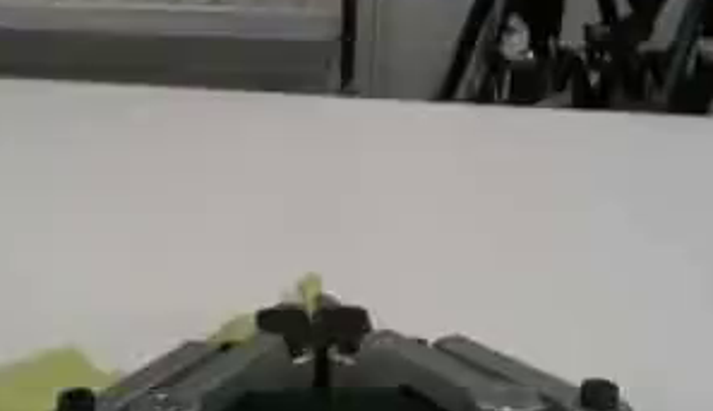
How far back from the spot at pixel x=66, y=159 is the spot at pixel x=536, y=20 along the optical axis? Answer in a sentence.
Subtracting the depth of the spot at pixel x=66, y=159 from that of the spot at pixel x=536, y=20 gives 52.9 cm.
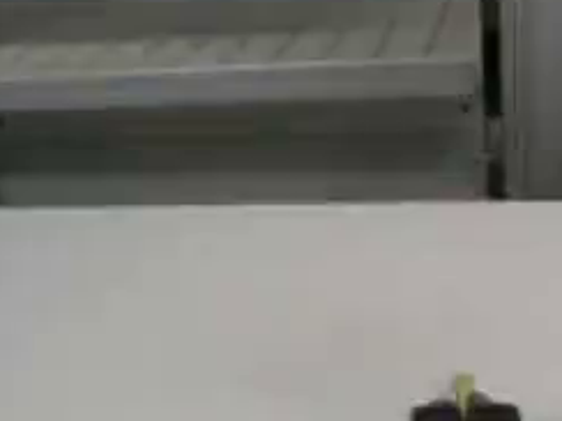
How far back from the spot at pixel x=360, y=281 is the spot at pixel x=298, y=233 along the optical axis? Answer in a sentence.
Subtracting the depth of the spot at pixel x=360, y=281 from that of the spot at pixel x=298, y=233 gives 5.0 cm.
